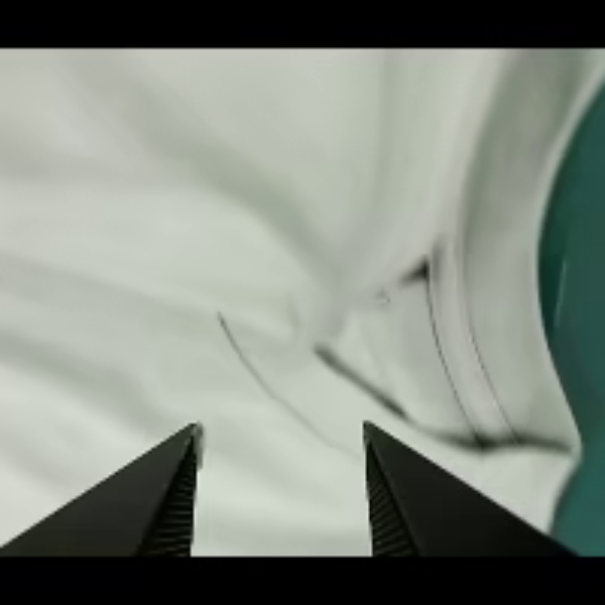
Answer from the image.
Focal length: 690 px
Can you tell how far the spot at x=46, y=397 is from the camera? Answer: 26.3 cm
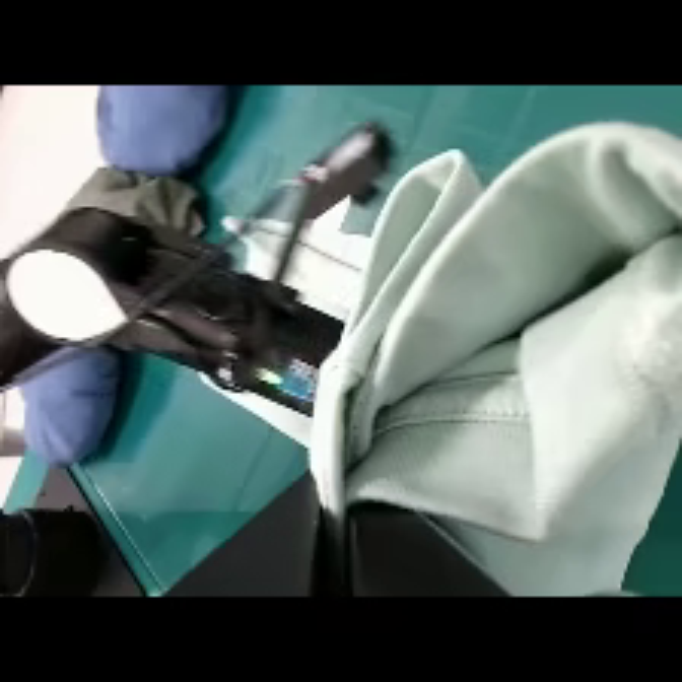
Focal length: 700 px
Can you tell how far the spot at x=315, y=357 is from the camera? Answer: 35.5 cm
